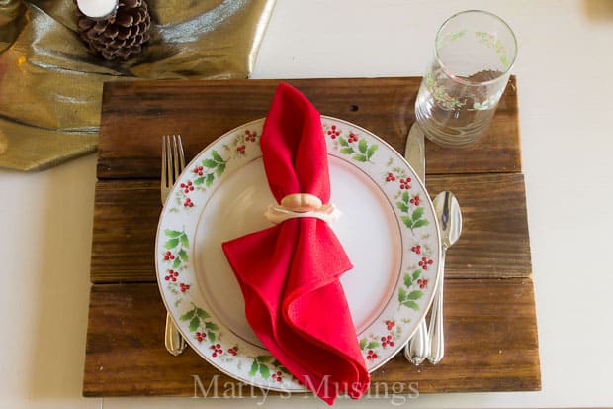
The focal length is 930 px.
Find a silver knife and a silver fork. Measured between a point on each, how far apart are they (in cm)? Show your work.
Silver knife: at (418, 165), depth ~ 91.1 cm
Silver fork: at (166, 186), depth ~ 90.2 cm
Offset in the image plane ~ 24.6 cm
Depth offset = 91.1 - 90.2 = 0.9 cm
Distance = sqrt(offset in the image plane**2 + depth offset**2) = sqrt(24.6**2 + 0.9**2) = 24.6 cm
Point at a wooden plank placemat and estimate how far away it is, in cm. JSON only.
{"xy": [368, 105], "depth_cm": 93.7}
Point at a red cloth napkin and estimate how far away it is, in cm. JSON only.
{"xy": [300, 261], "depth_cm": 80.9}
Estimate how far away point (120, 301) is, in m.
0.891
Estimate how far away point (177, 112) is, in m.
0.939
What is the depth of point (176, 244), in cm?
86.4
